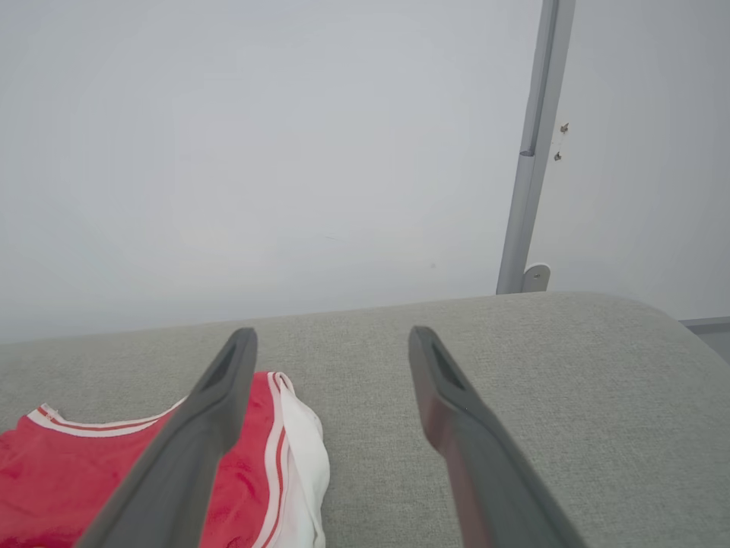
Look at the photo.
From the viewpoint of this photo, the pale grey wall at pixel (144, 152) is 44.4 centimeters away.
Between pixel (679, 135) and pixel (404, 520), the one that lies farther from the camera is pixel (679, 135).
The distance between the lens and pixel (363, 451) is 27.9 centimeters.
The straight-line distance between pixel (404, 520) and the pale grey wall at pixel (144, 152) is 47.7 centimeters.
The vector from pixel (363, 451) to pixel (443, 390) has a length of 22.0 centimeters.
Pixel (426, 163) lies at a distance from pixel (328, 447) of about 36.4 centimeters.
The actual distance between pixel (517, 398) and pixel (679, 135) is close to 51.9 centimeters.
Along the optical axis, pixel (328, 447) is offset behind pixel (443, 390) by 19.4 centimeters.
